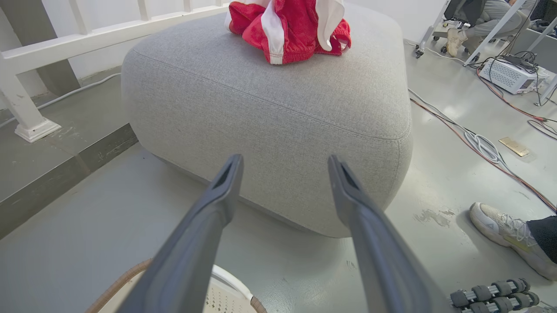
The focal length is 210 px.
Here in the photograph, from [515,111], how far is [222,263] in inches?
79.14

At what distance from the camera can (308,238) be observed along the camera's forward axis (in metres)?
0.495

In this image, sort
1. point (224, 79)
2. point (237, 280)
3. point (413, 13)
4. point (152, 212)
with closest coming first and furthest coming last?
point (237, 280), point (224, 79), point (152, 212), point (413, 13)

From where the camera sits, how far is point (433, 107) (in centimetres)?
113.8

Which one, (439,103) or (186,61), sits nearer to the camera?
(186,61)

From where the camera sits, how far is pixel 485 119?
1.161 m

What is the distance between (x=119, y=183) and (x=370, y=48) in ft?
2.166

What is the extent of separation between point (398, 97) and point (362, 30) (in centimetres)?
31.0

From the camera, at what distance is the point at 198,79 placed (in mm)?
321

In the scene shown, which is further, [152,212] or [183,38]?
[152,212]

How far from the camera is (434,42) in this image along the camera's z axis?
2.423 m

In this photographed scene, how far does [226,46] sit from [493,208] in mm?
849

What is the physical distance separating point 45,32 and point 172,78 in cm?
57.2

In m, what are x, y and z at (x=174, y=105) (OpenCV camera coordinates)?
(-0.167, -0.073, 0.341)

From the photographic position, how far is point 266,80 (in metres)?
0.313

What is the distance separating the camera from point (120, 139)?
55.3 centimetres

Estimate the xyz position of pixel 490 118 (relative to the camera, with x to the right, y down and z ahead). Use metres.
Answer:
(1.229, -0.186, 1.185)

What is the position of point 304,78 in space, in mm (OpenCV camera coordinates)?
(39, -108, 318)

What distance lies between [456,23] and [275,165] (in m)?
3.089

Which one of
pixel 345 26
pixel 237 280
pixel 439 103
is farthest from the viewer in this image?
pixel 439 103

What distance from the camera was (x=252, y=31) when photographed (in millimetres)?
310

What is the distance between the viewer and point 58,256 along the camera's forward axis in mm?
375
